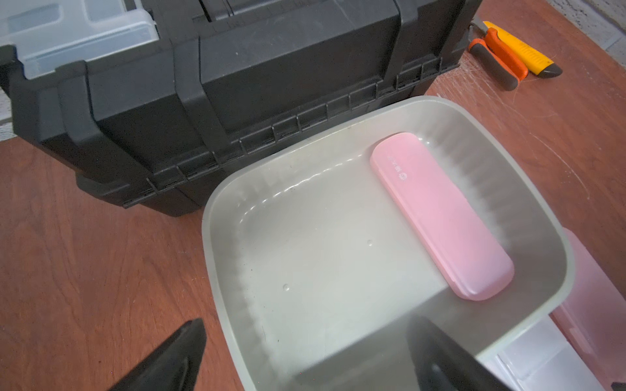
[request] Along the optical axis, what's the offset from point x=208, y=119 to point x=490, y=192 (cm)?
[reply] 11.1 centimetres
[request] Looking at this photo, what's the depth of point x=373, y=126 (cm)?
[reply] 27.9 centimetres
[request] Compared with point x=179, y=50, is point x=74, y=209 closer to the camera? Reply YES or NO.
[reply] NO
